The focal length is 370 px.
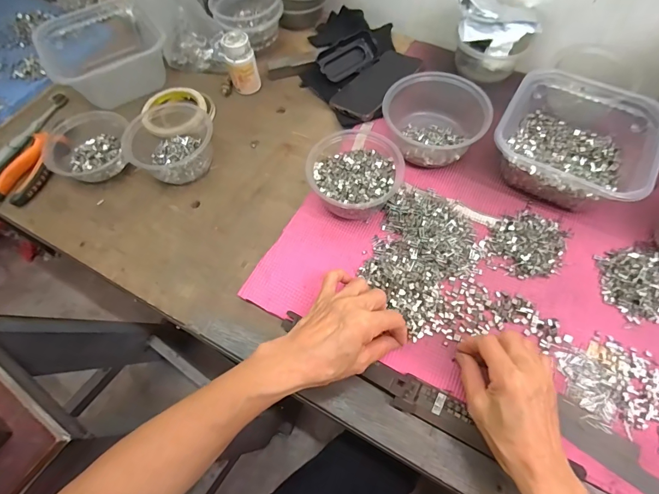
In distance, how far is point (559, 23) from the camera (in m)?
0.544

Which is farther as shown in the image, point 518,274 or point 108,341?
point 108,341

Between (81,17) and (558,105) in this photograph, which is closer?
(558,105)

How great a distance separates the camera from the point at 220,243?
0.483 m

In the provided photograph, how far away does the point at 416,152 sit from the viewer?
0.493 metres

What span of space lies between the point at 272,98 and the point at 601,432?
1.971ft

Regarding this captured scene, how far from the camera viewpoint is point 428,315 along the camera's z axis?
410 mm

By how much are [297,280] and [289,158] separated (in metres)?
0.199

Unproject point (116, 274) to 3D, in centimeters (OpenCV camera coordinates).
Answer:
(-26.3, 3.4, 46.8)

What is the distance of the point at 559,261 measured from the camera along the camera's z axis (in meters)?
0.433

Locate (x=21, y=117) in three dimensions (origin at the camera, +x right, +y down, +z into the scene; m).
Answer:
(-0.488, -0.205, 0.604)

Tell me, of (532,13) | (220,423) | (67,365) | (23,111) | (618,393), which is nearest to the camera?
(220,423)

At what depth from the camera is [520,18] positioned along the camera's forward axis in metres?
0.540

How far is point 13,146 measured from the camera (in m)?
0.560

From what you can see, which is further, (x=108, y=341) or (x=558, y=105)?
(x=108, y=341)

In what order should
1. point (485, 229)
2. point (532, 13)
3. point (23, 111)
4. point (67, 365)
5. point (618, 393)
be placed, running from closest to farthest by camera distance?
point (618, 393) → point (485, 229) → point (532, 13) → point (23, 111) → point (67, 365)

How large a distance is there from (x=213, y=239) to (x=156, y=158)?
0.507 ft

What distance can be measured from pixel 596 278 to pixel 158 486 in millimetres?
489

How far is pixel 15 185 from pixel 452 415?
2.072ft

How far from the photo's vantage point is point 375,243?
458 millimetres

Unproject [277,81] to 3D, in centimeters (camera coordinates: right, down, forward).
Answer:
(-8.7, -27.8, 62.7)

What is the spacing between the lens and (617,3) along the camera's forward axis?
500 mm

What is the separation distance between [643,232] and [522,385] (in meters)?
0.292
